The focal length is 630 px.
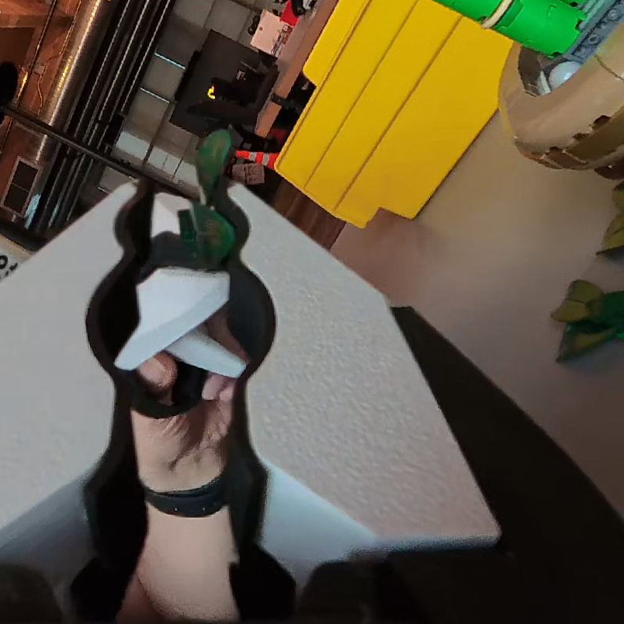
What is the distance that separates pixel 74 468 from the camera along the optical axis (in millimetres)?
69

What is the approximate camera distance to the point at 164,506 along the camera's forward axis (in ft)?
0.99

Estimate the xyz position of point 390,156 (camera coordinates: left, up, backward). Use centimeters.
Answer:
(-4.5, 10.1, -40.4)

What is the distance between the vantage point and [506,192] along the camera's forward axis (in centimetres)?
33.4

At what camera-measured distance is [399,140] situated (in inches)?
15.61

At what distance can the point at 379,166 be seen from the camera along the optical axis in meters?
0.41

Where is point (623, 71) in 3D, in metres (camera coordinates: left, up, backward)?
(-0.080, 0.066, -0.180)

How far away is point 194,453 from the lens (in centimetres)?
29.2

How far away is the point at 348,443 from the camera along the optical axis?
0.08 metres

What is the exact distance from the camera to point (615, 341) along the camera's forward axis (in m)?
0.22

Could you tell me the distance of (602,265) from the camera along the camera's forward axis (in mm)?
243
